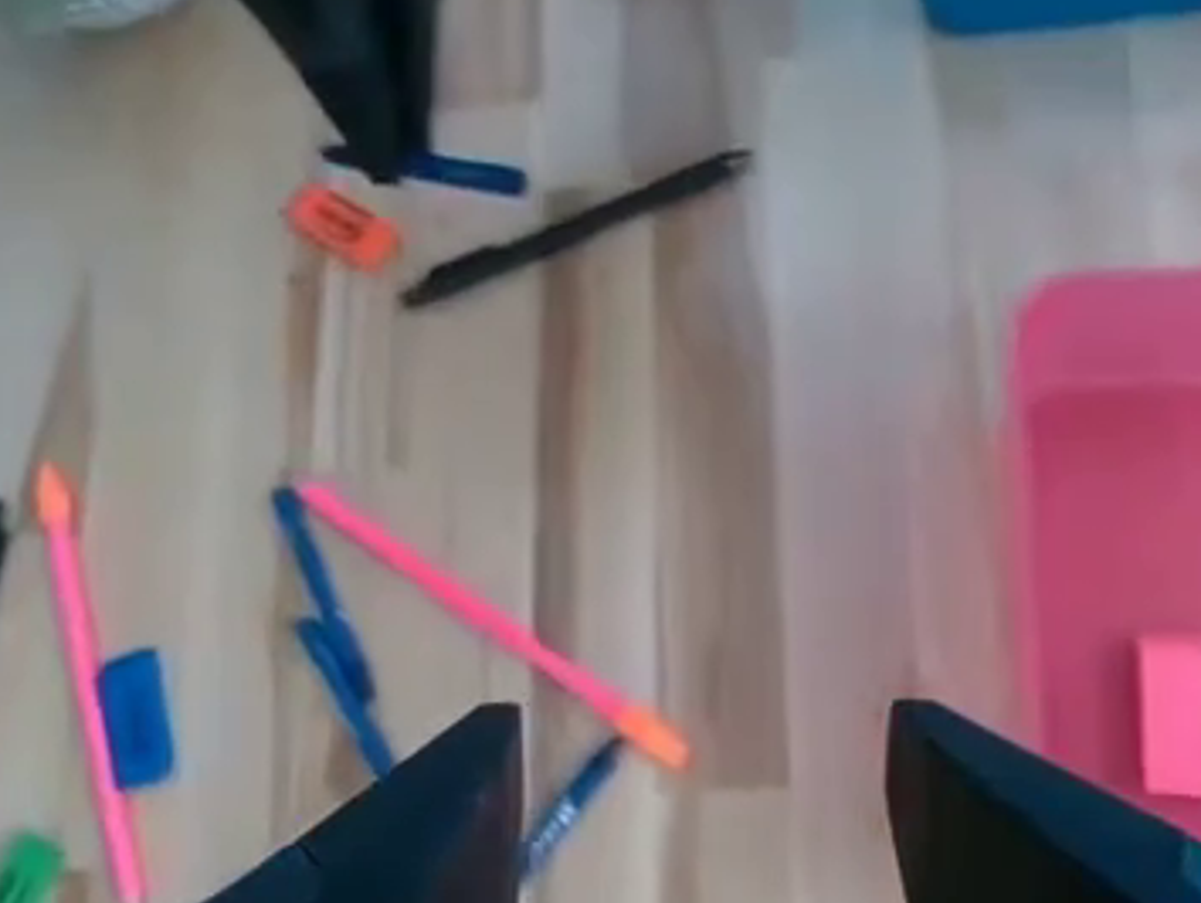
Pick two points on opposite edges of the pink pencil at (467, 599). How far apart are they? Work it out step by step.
Actual size ≈ 17.7 cm
Endpoints: (307, 483), (686, 759)
Size in the image = √((686 - 307)² + (759 - 483)²) = 469 px
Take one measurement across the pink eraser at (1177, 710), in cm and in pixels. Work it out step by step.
Actual size ≈ 5.0 cm
Endpoints: (1174, 635), (1181, 794)
Size in the image = √((1181 - 1174)² + (794 - 635)²) = 159 px
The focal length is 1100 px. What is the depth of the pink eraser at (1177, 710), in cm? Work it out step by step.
Distance = focal length × actual size / size in the image = 1100 × 5.0 / 159 = 34.6 cm
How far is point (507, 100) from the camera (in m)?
0.45
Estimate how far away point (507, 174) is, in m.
0.44
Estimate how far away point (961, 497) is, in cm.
38.0
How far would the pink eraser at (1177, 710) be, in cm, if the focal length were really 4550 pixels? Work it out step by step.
Distance = focal length × actual size / size in the image = 4550 × 5.0 / 159 = 143.1 cm
